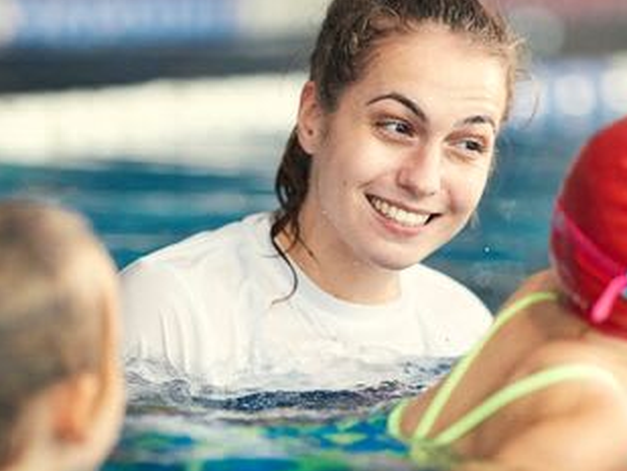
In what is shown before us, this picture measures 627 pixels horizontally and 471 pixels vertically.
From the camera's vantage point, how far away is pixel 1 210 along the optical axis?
13.5 feet

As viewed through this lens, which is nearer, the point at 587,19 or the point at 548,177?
the point at 548,177

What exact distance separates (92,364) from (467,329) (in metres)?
3.10

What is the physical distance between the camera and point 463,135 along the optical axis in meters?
6.30

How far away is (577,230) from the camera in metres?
4.82

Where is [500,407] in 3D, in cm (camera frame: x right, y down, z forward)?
(25, 23, 486)

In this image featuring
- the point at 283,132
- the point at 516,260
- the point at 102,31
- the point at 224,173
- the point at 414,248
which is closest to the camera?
the point at 414,248

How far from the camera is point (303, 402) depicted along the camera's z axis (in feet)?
20.8

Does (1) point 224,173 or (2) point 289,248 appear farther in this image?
(1) point 224,173

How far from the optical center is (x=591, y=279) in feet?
15.7

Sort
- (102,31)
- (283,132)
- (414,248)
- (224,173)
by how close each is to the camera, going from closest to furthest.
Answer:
(414,248) → (224,173) → (283,132) → (102,31)

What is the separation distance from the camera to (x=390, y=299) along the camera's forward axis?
6.92m

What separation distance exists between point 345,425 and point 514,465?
1.15 metres

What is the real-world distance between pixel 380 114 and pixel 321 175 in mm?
296

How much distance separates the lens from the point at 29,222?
408cm

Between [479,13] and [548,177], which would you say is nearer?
[479,13]

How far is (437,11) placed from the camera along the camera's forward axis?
249 inches

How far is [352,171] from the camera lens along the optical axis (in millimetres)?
6302

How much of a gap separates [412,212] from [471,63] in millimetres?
286

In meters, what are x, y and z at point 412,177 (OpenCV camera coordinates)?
(0.17, -0.10, 6.22)

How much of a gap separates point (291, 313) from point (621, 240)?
202cm

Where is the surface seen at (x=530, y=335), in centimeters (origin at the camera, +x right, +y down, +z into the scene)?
(30, 14, 497)

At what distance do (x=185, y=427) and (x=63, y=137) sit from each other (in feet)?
28.5
